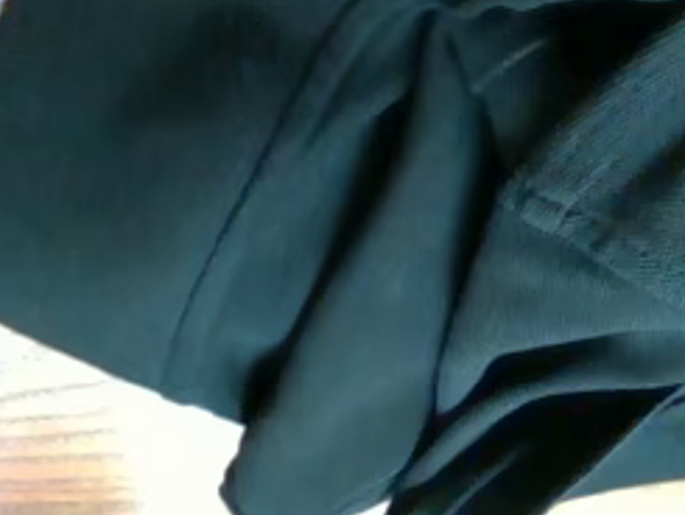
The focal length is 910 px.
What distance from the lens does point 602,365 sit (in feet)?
0.71

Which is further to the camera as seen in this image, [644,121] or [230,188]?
[230,188]

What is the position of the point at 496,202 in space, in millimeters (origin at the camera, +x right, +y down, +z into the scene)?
(31, -11, 184)

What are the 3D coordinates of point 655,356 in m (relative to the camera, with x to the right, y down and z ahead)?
(0.074, 0.023, 0.216)

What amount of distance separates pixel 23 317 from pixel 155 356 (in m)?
0.03

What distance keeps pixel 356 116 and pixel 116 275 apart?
6.7 cm

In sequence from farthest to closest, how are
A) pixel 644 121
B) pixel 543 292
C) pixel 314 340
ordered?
pixel 314 340
pixel 543 292
pixel 644 121

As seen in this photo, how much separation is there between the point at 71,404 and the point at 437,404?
101mm

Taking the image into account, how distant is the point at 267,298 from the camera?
218mm

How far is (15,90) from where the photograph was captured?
0.18 metres

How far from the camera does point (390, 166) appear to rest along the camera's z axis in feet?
0.63

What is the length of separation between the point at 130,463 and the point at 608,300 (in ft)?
0.51

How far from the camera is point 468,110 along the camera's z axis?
18.1 centimetres

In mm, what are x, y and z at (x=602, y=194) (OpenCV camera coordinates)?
(50, -12, 171)

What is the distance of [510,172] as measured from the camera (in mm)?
180

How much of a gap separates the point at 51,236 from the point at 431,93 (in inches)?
3.52

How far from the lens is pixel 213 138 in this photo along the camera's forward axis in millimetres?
188

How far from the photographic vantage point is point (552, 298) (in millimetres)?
187

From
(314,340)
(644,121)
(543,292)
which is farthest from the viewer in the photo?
(314,340)

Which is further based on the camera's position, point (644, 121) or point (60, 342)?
point (60, 342)

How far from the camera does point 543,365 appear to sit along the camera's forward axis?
0.714 ft

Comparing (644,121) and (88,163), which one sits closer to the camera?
(644,121)
